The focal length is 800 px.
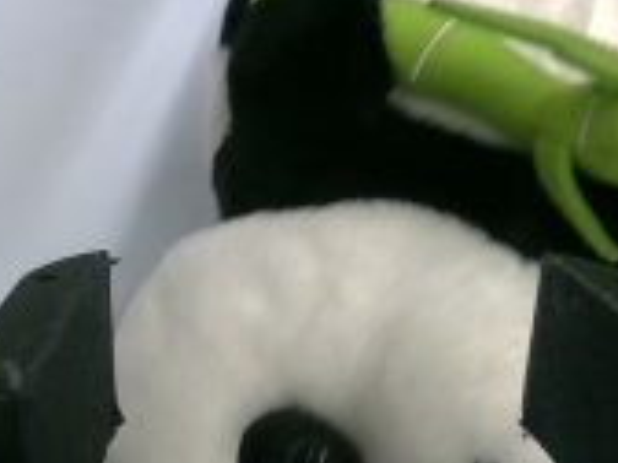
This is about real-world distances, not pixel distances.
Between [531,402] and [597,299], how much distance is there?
20 millimetres

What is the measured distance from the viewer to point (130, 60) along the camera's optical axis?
0.975 feet

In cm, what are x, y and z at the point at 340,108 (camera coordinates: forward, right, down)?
(16.6, 0.6, -2.5)

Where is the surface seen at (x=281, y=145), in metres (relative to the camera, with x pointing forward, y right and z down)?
(0.171, -0.006, -0.018)

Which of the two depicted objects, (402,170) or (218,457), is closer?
(218,457)

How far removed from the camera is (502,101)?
0.165m

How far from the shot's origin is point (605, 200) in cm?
15.9

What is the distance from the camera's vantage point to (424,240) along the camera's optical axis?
15.2cm

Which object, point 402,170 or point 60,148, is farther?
point 60,148

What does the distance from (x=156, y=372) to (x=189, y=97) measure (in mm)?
159

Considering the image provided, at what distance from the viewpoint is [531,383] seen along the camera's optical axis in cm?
10.4

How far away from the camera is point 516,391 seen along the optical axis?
5.23 inches

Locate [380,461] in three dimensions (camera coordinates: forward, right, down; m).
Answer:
(0.134, 0.012, 0.039)

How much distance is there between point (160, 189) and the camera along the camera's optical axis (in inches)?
10.79

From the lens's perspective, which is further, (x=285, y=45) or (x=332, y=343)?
(x=285, y=45)

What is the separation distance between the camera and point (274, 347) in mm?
146

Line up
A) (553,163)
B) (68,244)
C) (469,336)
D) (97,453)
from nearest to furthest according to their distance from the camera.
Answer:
(97,453) < (469,336) < (553,163) < (68,244)

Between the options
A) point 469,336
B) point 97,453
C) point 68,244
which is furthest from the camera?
point 68,244

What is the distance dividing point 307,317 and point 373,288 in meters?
0.013

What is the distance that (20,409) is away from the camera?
6.7 cm

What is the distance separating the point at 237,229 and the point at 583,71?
75 millimetres

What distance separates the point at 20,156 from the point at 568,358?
8.84 inches

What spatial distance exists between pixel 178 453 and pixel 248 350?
2.3 centimetres
